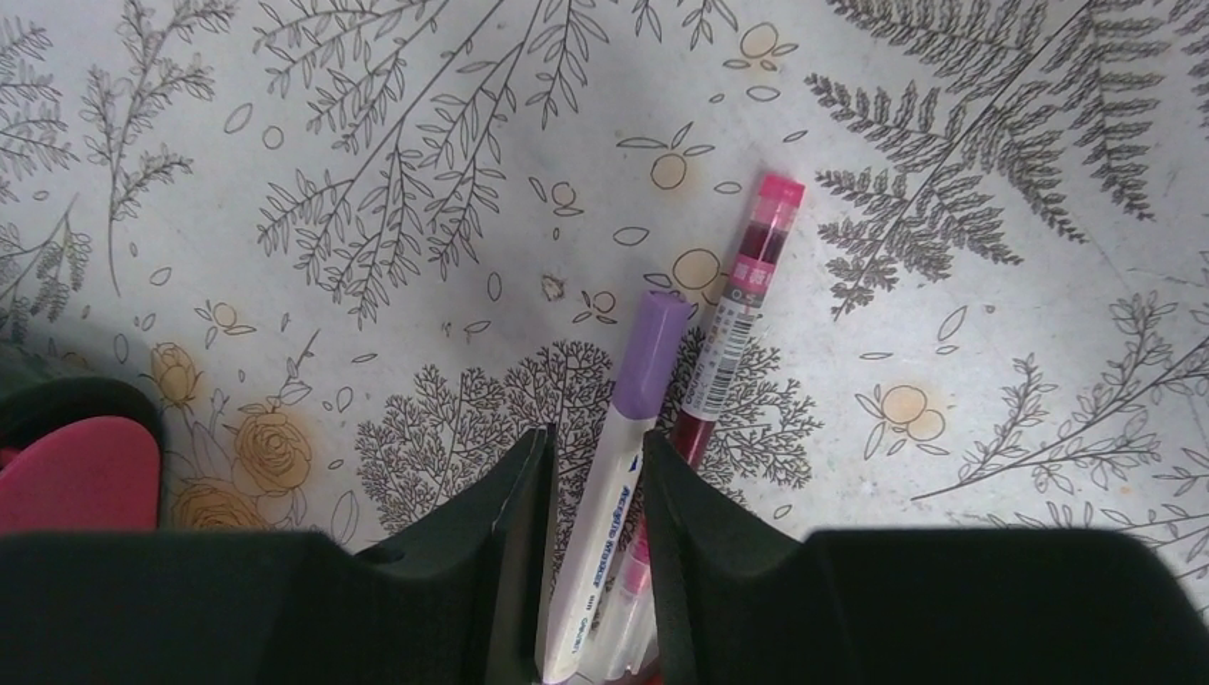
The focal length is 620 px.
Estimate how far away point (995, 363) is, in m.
0.141
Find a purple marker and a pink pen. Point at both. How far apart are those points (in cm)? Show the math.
Purple marker: pixel (643, 374), depth: about 14.8 cm
Pink pen: pixel (628, 624), depth: about 17.4 cm
Offset in the image plane: about 7.2 cm
Depth offset = 17.4 - 14.8 = 2.6 cm
Total distance = sqrt(offset in the image plane^2 + depth offset^2) = sqrt(7.2^2 + 2.6^2) = 7.7 cm
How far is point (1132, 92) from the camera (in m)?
0.123
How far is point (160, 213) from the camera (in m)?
0.177
